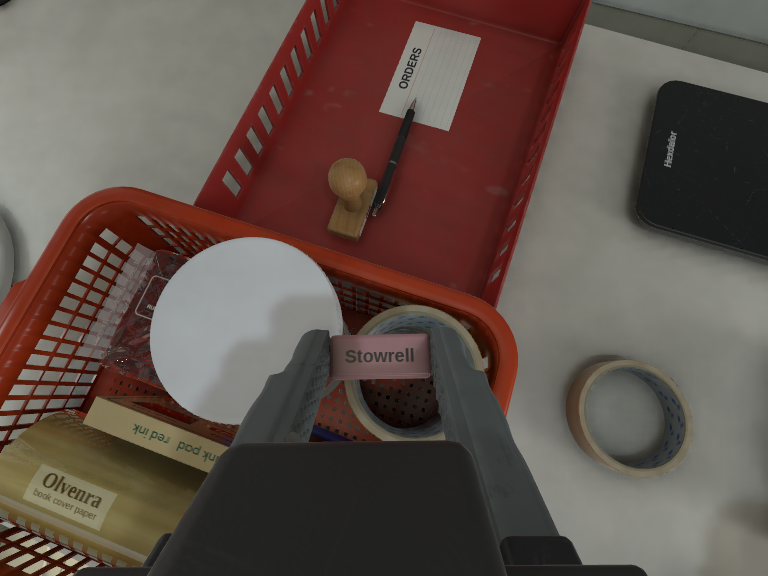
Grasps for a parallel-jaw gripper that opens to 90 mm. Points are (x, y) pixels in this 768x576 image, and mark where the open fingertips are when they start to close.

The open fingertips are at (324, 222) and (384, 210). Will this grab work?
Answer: No

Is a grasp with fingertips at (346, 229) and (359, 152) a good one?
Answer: Yes

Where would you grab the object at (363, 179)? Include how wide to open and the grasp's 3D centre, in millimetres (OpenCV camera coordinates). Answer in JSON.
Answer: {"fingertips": [[320, 195], [379, 184]], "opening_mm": 51, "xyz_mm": [-29, -84, 333]}

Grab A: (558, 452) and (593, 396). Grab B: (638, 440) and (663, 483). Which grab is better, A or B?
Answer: B

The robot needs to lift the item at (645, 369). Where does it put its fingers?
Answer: [[623, 446], [626, 488]]

